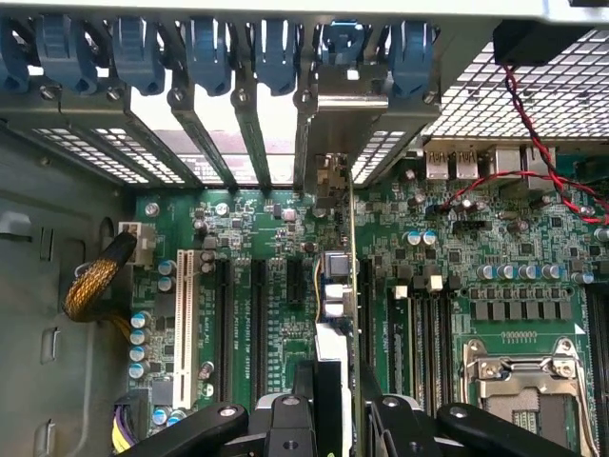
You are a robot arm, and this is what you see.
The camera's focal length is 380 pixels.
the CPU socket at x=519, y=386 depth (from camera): 22 centimetres.
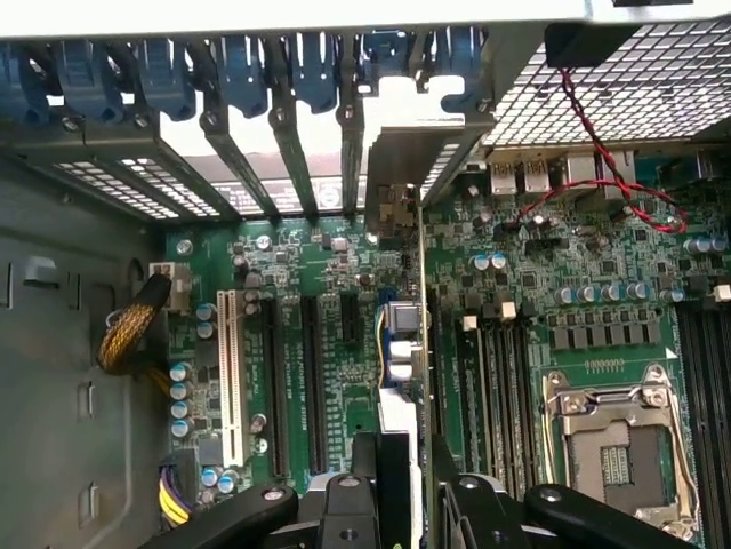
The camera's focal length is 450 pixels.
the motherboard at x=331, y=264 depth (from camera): 24 centimetres.
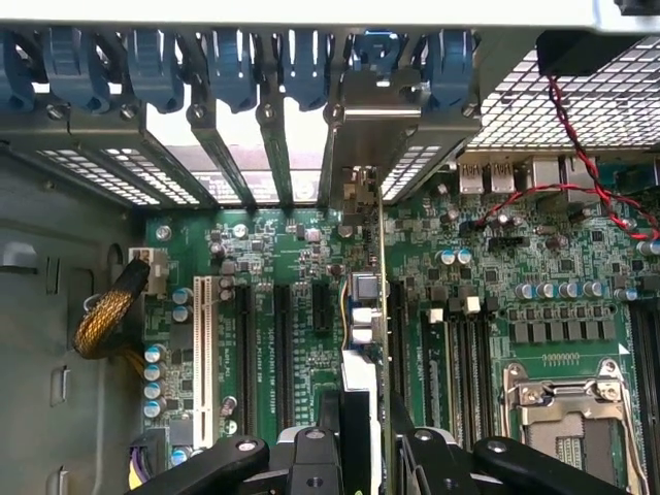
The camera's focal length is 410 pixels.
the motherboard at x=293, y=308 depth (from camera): 22 centimetres.
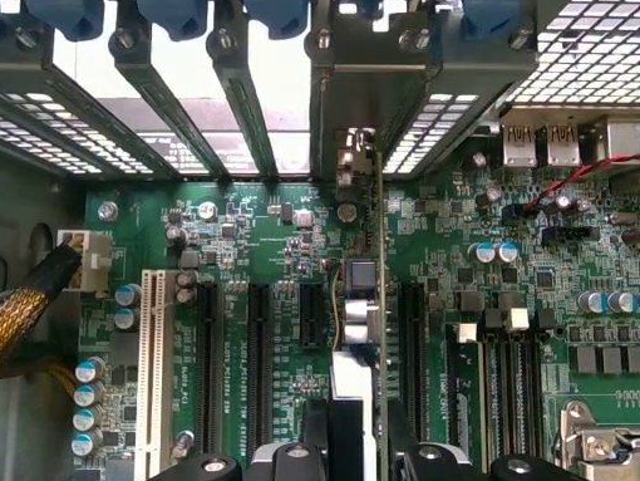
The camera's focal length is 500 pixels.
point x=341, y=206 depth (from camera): 21 centimetres.
